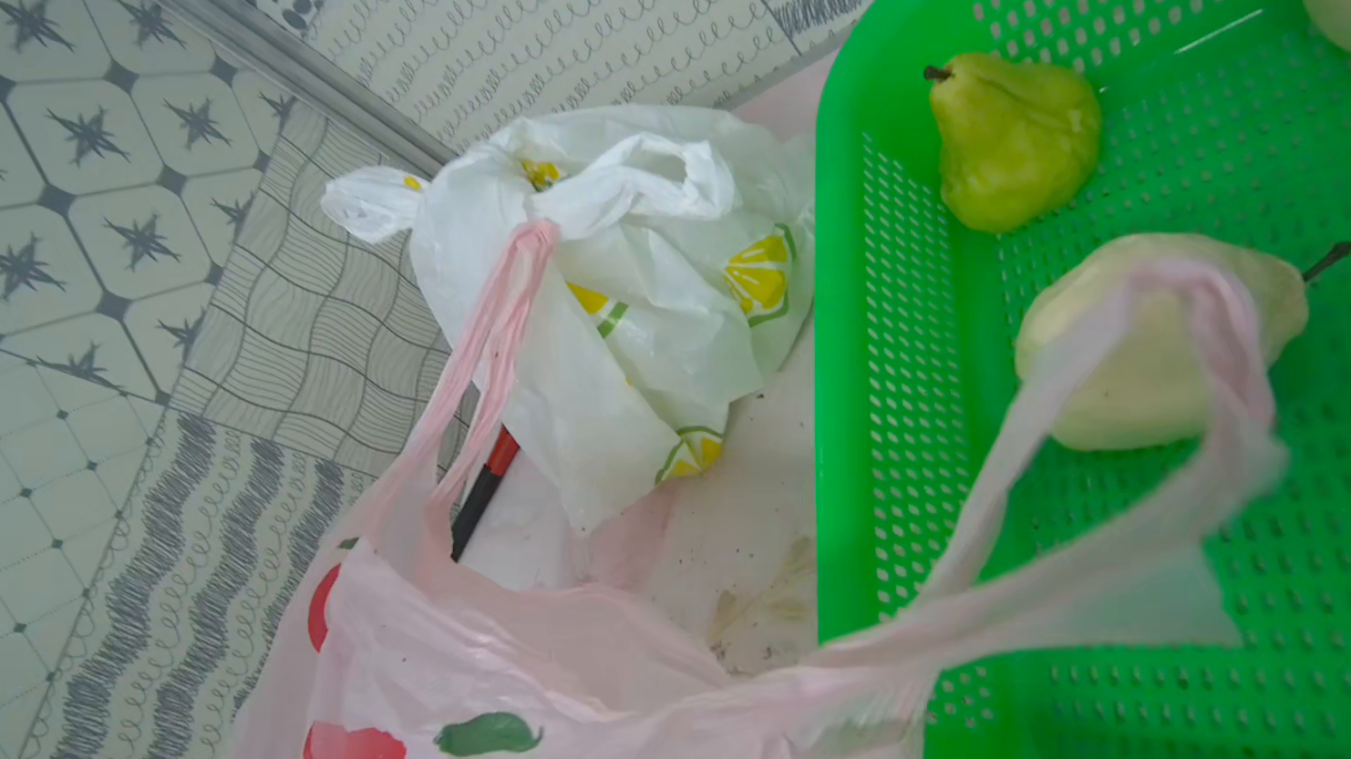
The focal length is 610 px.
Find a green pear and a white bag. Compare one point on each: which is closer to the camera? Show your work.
Green pear: at (1020, 114), depth ≈ 25.9 cm
White bag: at (674, 303), depth ≈ 32.5 cm
Compare the depths: 25.9 < 32.5
Answer: green pear
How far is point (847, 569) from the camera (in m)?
0.217
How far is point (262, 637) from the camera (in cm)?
55.1
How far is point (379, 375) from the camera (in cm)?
64.2
